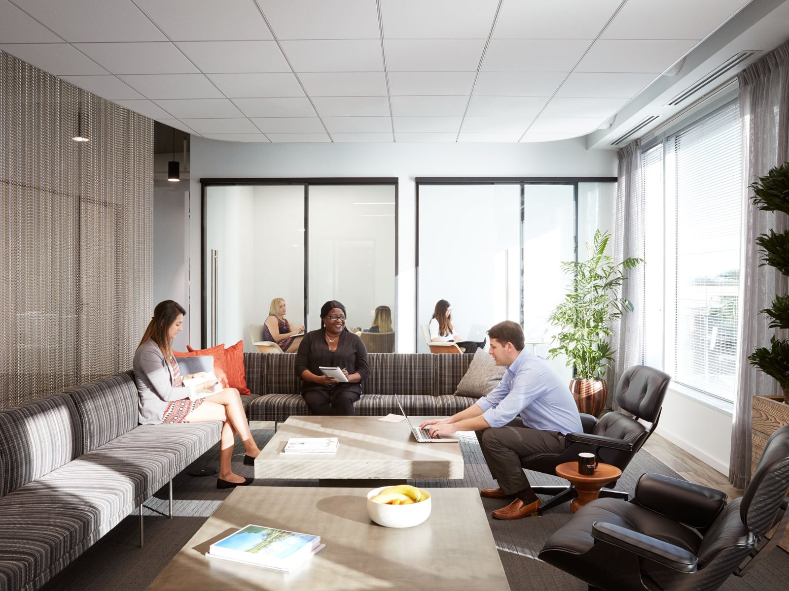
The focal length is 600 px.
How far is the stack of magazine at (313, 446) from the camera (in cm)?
319.1
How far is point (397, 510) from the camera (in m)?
2.064
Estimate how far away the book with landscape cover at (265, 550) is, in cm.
185.3
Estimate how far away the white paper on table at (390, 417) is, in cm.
395.7
